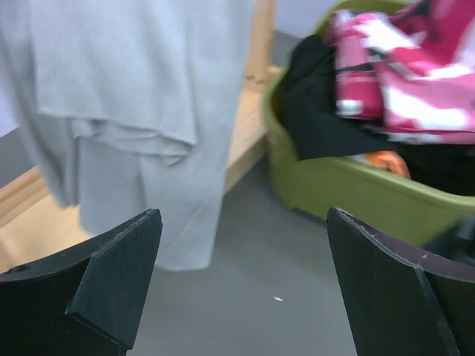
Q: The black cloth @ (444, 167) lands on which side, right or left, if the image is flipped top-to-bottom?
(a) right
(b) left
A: a
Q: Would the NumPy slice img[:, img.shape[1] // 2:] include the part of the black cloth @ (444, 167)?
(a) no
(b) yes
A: b
